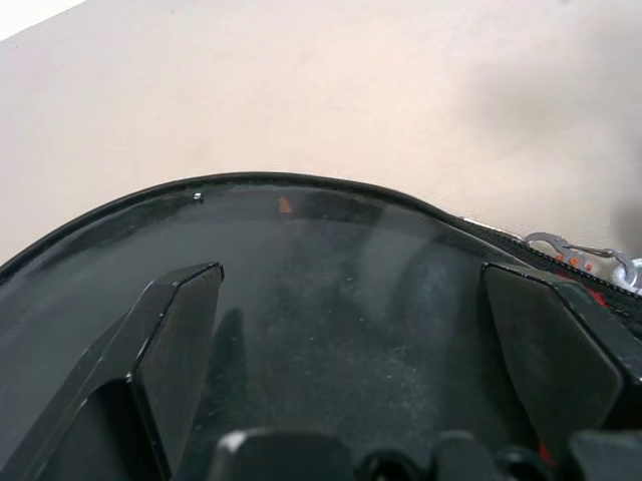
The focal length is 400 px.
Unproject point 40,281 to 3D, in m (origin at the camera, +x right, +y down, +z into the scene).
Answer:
(-0.093, 0.013, 0.130)

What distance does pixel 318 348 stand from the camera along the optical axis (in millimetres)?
103

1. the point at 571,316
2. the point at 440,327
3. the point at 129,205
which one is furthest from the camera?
the point at 129,205

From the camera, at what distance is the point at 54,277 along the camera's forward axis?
131mm

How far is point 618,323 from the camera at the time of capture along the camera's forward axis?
0.066 m

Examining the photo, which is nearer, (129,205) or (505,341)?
(505,341)

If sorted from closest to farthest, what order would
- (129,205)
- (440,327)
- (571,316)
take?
1. (571,316)
2. (440,327)
3. (129,205)

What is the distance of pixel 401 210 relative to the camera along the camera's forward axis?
0.126m

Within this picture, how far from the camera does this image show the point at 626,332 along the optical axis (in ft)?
0.209

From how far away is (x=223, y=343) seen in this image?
0.352 ft

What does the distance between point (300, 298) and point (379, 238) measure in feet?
0.100

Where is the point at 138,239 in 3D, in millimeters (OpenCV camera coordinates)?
(-63, -1, 137)

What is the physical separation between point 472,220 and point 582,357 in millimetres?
85

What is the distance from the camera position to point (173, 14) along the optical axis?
358 mm

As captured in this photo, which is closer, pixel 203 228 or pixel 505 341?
pixel 505 341

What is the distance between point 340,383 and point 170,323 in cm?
4.6

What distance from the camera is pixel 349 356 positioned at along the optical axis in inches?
3.96

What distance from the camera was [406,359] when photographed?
0.098 metres

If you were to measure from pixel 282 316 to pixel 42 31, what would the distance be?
1.364 ft

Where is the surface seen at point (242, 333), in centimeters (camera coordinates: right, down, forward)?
(-2.1, 2.5, 10.8)

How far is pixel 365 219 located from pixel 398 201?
0.013 m

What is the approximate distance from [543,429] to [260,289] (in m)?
0.077
